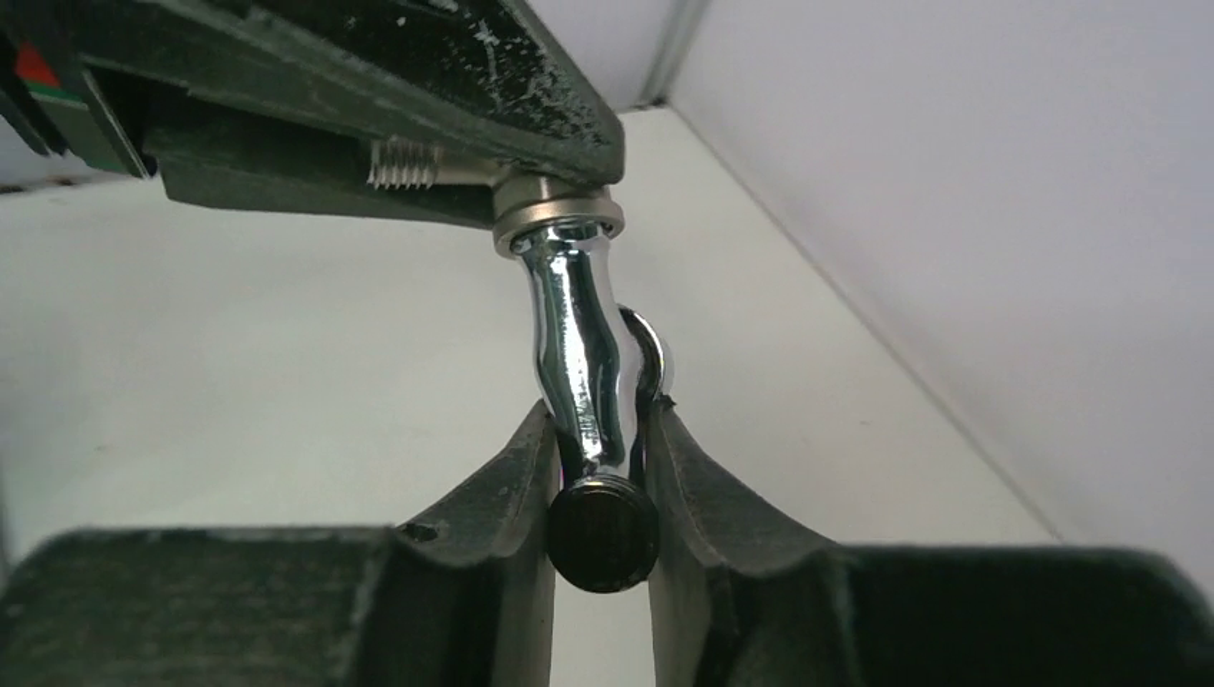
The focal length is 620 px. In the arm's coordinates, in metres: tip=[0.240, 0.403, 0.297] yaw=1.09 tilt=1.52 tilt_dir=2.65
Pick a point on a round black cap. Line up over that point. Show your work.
Round black cap: pixel (604, 533)
Where the gripper would land: (605, 413)
Error right in the image ≈ -0.008 m
Error up in the image ≈ -0.039 m
Image right, in the arm's axes = (cos(yaw), sin(yaw)) = (cos(1.09), sin(1.09)) = (0.462, 0.887)
Image up, in the arm's axes = (-sin(yaw), cos(yaw)) = (-0.887, 0.462)
Move = error right × image right + error up × image up = -0.008 × (0.462, 0.887) + (-0.039) × (-0.887, 0.462) = (0.031, -0.025) m
Goal = tip + move = (0.240, 0.403) + (0.031, -0.025) = (0.271, 0.378) m
Distance to move = √(0.031² + (-0.025)²) = 0.040 m
Lined up before the move (within 0.02 m)? 0.040 ≥ 0.02, so no
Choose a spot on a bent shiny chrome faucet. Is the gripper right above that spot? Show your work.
Bent shiny chrome faucet: pixel (579, 344)
Where the gripper would land: (605, 413)
Error right in the image ≈ -0.016 m
Error up in the image ≈ -0.007 m (as if seen from straight overhead; perspective puts the point's pixel above the landing spot)
Image right, in the arm's axes = (cos(yaw), sin(yaw)) = (cos(1.09), sin(1.09)) = (0.462, 0.887)
Image up, in the arm's axes = (-sin(yaw), cos(yaw)) = (-0.887, 0.462)
Move = error right × image right + error up × image up = -0.016 × (0.462, 0.887) + (-0.007) × (-0.887, 0.462) = (-0.001, -0.017) m
Goal = tip + move = (0.240, 0.403) + (-0.001, -0.017) = (0.239, 0.386) m
Distance to move = √((-0.001)² + (-0.017)²) = 0.017 m
Lined up (within 0.02 m)? 0.017 < 0.02, so yes
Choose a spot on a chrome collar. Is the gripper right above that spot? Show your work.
Chrome collar: pixel (559, 223)
Where the gripper would land: (605, 413)
Error right in the image ≈ -0.023 m
Error up in the image ≈ 0.011 m
Image right, in the arm's axes = (cos(yaw), sin(yaw)) = (cos(1.09), sin(1.09)) = (0.462, 0.887)
Image up, in the arm's axes = (-sin(yaw), cos(yaw)) = (-0.887, 0.462)
Move = error right × image right + error up × image up = -0.023 × (0.462, 0.887) + 0.011 × (-0.887, 0.462) = (-0.020, -0.015) m
Goal = tip + move = (0.240, 0.403) + (-0.020, -0.015) = (0.220, 0.388) m
Distance to move = √((-0.020)² + (-0.015)²) = 0.025 m
Lined up (within 0.02 m)? 0.025 ≥ 0.02, so no
